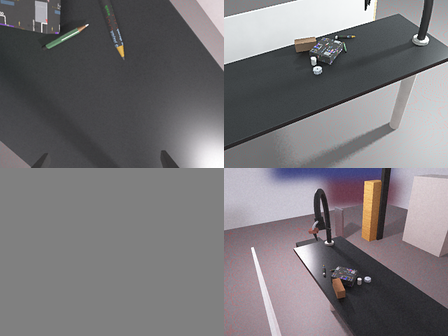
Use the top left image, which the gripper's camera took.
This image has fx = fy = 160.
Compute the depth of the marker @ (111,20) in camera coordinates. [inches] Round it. 11
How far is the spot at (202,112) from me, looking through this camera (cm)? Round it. 31
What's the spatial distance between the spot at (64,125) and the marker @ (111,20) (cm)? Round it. 27
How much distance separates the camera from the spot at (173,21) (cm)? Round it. 27
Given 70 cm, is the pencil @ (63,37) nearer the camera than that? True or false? True
